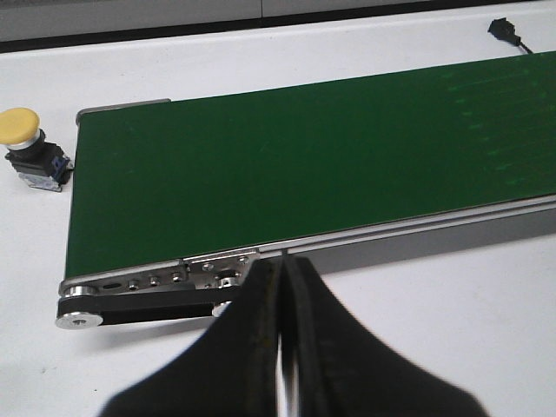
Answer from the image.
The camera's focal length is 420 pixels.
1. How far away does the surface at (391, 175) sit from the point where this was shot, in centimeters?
32.8
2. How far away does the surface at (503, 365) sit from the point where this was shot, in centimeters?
31.7
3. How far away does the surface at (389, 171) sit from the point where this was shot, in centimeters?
33.0
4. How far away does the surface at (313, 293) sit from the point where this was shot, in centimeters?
9.4
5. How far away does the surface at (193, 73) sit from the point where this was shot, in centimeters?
49.4
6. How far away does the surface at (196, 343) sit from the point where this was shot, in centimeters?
7.3
